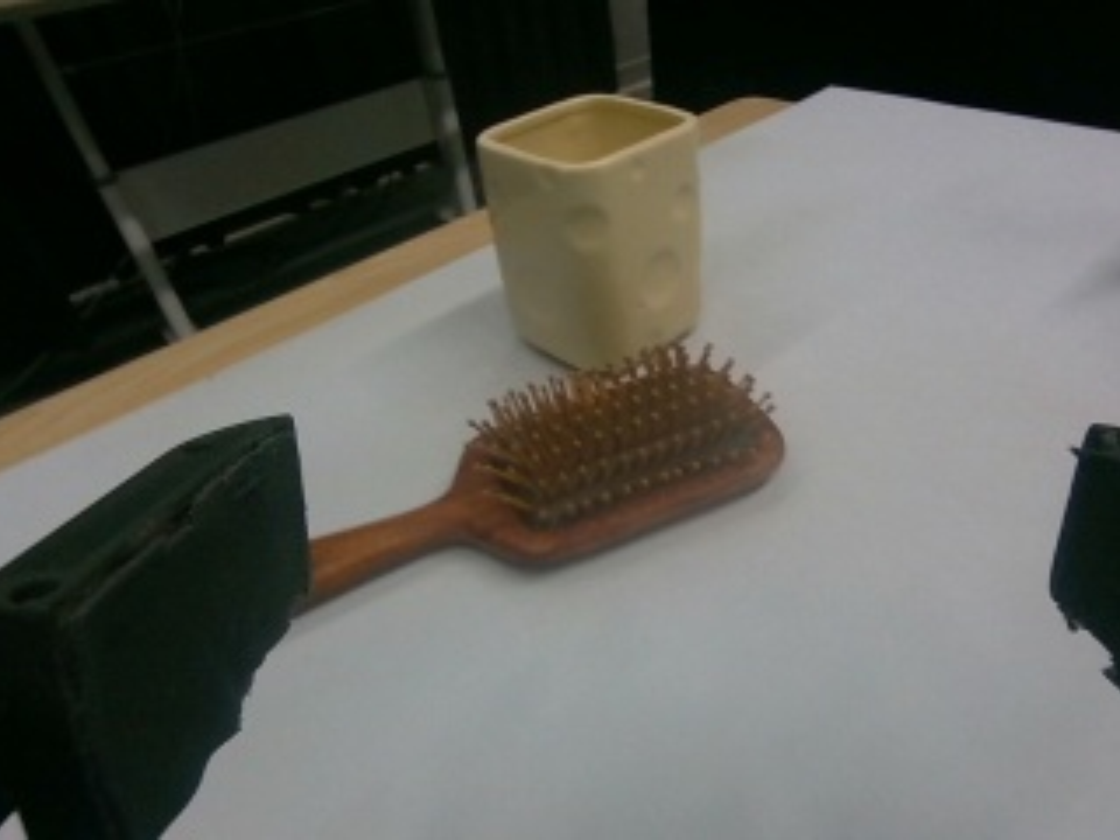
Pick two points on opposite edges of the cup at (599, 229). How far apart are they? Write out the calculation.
Actual span ≈ 9.7 cm
Edge pixels: (496, 236), (699, 224)
Span in the image = √((699 - 496)² + (236 - 224)²) = 203 px
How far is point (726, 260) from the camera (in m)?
0.47
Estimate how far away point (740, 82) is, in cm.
114.9
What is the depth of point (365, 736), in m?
0.24
